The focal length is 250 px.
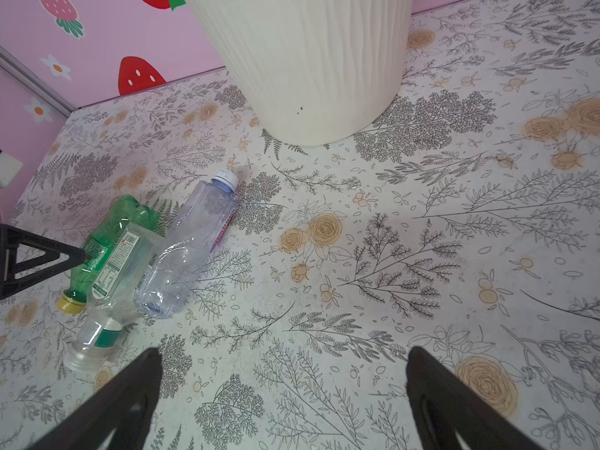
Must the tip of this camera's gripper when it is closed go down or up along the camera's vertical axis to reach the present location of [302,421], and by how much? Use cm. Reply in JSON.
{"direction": "down", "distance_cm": 11.4}

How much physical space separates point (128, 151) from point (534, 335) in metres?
0.636

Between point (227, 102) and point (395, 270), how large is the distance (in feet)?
1.278

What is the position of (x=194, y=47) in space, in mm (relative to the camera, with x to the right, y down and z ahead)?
(-221, -348, 507)

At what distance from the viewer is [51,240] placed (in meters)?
0.255

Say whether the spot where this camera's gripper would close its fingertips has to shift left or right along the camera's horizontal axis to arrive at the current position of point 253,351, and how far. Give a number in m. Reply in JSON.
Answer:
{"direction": "left", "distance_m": 0.042}

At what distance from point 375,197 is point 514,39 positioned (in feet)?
0.855

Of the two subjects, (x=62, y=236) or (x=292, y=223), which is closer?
(x=292, y=223)

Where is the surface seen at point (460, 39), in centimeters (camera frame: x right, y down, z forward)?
(21.6, -23.6, 35.1)

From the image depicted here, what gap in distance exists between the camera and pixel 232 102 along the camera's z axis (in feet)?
1.465

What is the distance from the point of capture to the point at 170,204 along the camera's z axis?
0.387 m

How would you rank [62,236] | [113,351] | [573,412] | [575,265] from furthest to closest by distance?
[62,236], [113,351], [575,265], [573,412]

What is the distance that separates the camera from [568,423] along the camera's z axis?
0.612 feet

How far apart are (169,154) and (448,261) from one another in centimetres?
44.9

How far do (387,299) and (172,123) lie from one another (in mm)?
478

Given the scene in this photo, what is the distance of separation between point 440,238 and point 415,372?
7.61 inches

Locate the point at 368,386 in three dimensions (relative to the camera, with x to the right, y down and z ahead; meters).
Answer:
(0.058, 0.130, 0.224)

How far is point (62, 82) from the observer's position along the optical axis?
0.610 meters

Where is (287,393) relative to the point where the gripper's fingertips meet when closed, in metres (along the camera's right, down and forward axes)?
(-0.005, 0.099, 0.143)

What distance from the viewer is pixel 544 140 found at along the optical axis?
0.267 meters

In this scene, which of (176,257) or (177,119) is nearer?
(176,257)

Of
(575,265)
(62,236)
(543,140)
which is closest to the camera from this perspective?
(575,265)

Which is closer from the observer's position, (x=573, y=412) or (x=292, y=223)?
(x=573, y=412)

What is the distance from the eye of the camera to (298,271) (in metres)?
0.283

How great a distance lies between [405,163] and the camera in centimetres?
29.9

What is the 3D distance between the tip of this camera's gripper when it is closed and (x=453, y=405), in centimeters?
5.4

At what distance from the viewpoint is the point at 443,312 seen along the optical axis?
0.759 ft
